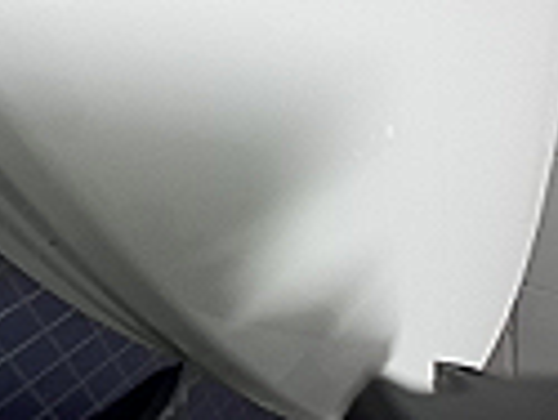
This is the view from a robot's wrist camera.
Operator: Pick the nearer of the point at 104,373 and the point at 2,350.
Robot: The point at 2,350
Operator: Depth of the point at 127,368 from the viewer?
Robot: 60.2 centimetres
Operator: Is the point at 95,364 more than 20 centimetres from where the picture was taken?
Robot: Yes
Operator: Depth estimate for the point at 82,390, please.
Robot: 55.0 centimetres
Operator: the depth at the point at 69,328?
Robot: 52.7 centimetres
